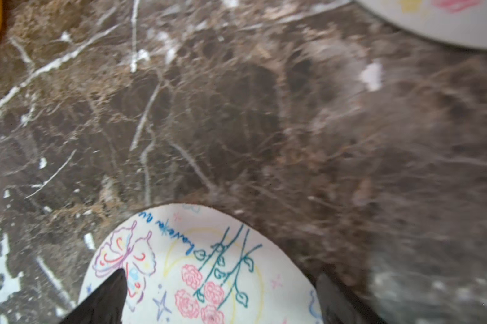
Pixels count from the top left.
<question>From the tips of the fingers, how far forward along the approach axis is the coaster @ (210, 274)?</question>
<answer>Along the gripper's pointing direction, the coaster @ (210, 274) lies ahead of the fingertips by 10mm.</answer>
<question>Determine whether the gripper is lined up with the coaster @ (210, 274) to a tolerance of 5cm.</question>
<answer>yes</answer>
